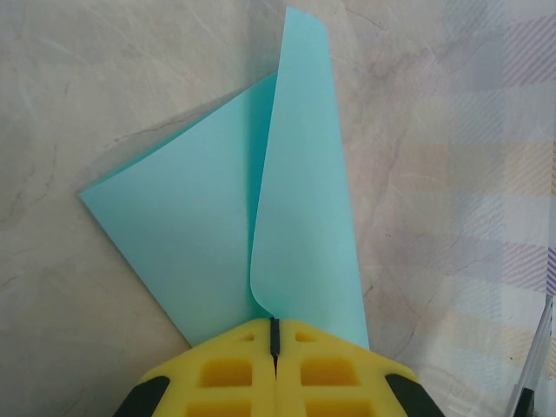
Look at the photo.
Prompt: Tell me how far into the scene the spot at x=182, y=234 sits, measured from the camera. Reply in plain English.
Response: Roughly 0.073 m.

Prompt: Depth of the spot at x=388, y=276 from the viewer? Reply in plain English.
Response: 0.147 m or so.

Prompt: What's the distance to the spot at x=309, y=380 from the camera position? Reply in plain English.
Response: 0.069 m from the camera.

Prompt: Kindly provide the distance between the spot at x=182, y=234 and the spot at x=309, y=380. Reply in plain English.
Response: I'd say 0.040 m.

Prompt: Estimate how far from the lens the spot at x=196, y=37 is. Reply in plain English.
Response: Depth: 0.075 m.

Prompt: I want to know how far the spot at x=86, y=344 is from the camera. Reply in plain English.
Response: Approximately 0.064 m.

